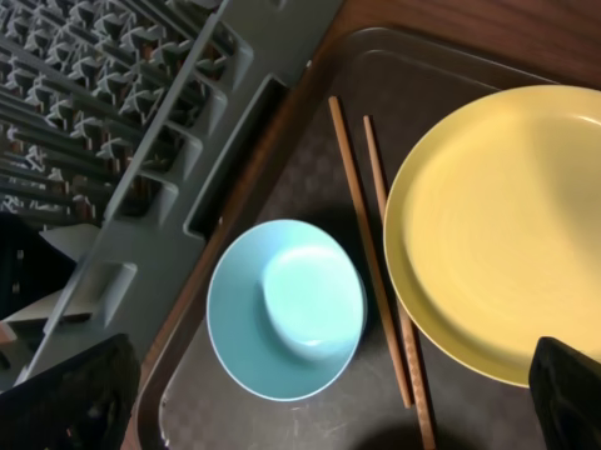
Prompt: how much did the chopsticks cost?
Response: i can't tell their price from a photo.

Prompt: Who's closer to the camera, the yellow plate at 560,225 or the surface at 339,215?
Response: The yellow plate at 560,225.

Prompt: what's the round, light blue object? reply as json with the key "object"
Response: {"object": "bowl"}

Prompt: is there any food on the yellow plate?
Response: no, it looks empty

